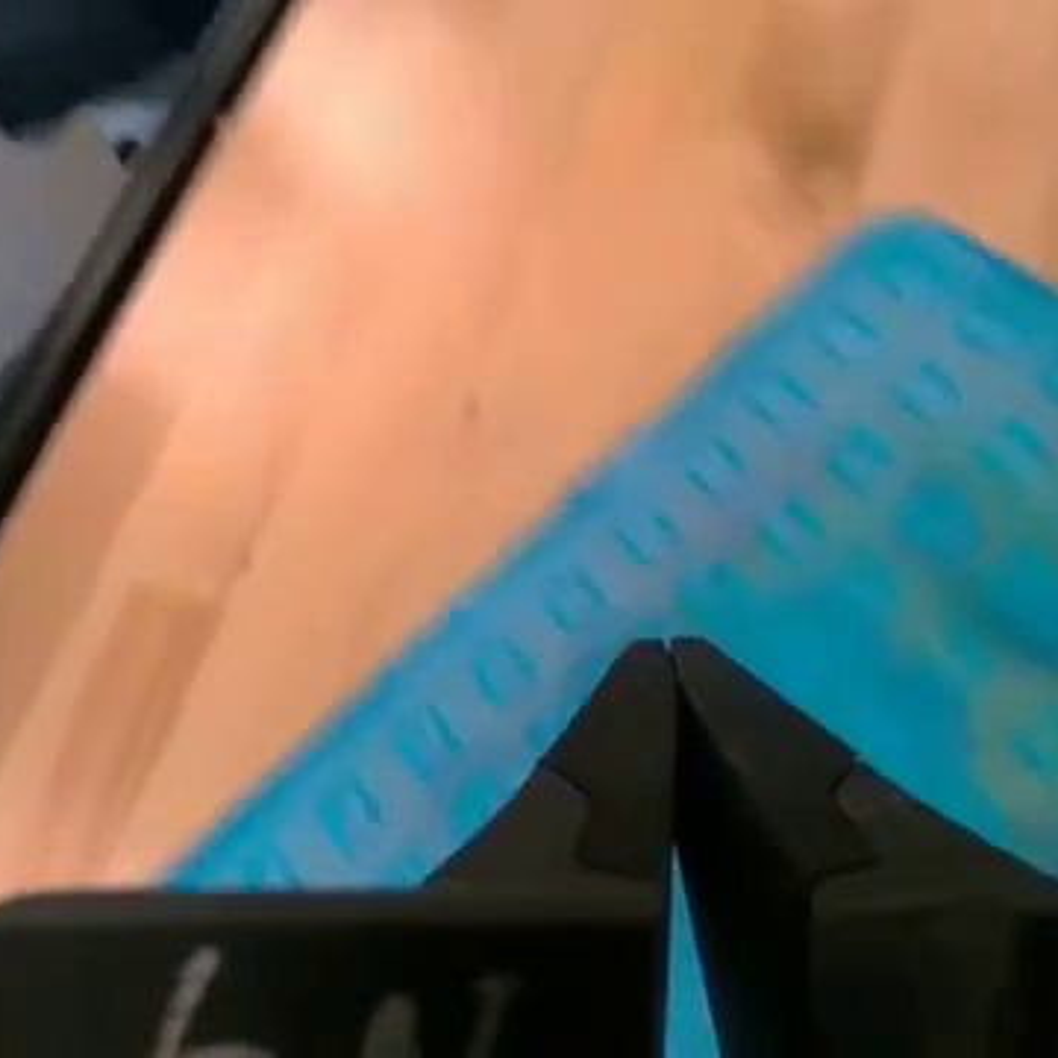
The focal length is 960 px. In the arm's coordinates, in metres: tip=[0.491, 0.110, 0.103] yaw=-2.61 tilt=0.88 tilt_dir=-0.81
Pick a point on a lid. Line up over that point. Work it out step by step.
Lid: at (1035, 589)
Going straight down, the gripper lands at: (767, 845)
Offset right in the picture: about 0.050 m
Offset up in the picture: about 0.028 m
Picture right, in the arm's axes = (cos(yaw), sin(yaw)) = (cos(-2.61), sin(-2.61)) = (-0.862, -0.507)
Picture up, in the arm's axes = (-sin(yaw), cos(yaw)) = (0.507, -0.862)
Move = offset right * picture right + offset up * picture up = 0.050 * (-0.862, -0.507) + 0.028 * (0.507, -0.862) = (-0.029, -0.049) m
Goal = tip + move = (0.491, 0.110) + (-0.029, -0.049) = (0.462, 0.061) m
Distance to move = sqrt((-0.029)^2 + (-0.049)^2) = 0.057 m
Already lined up (within 0.02 m)? 0.057 >= 0.02, so no
